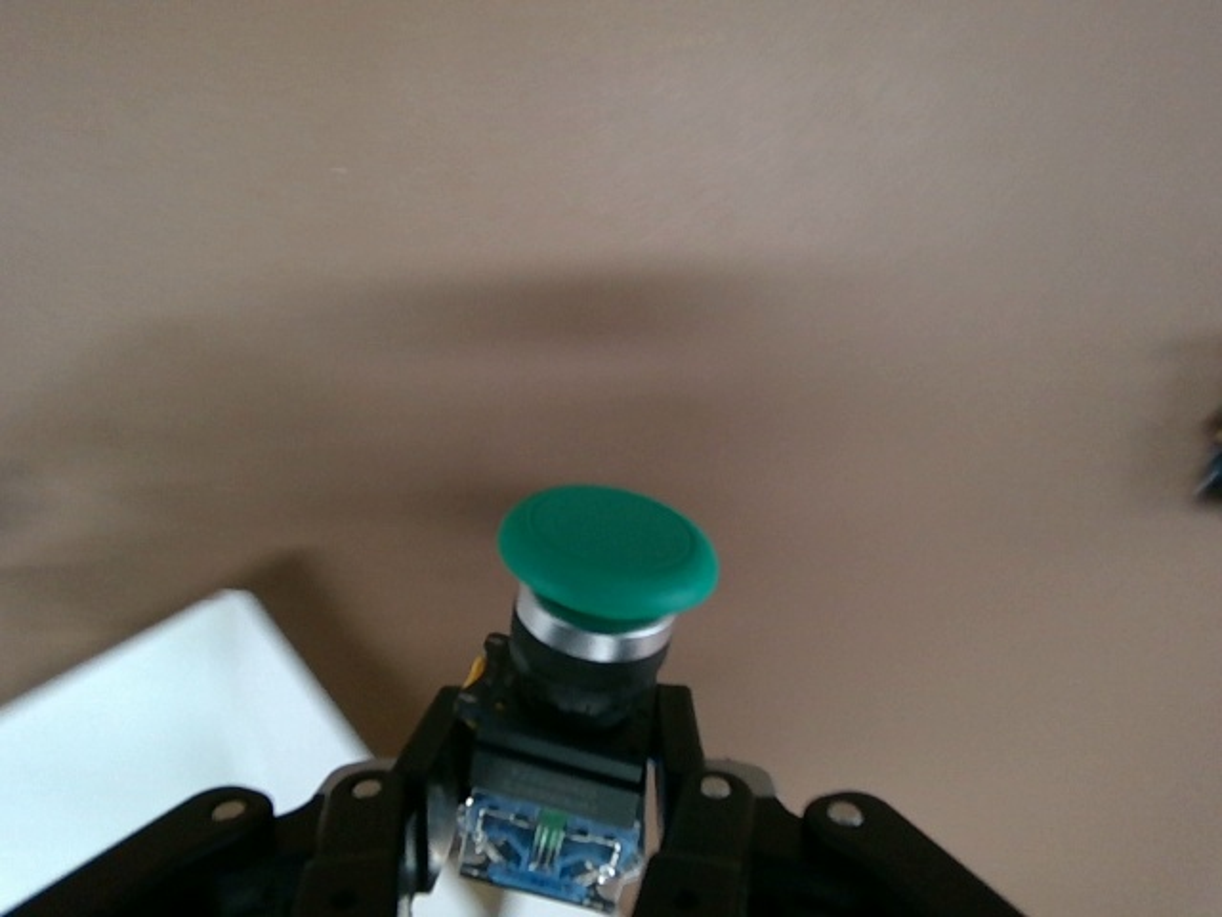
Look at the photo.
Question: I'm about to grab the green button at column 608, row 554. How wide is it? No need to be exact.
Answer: 4 centimeters

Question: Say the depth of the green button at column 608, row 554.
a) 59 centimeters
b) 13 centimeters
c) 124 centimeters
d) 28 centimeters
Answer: b

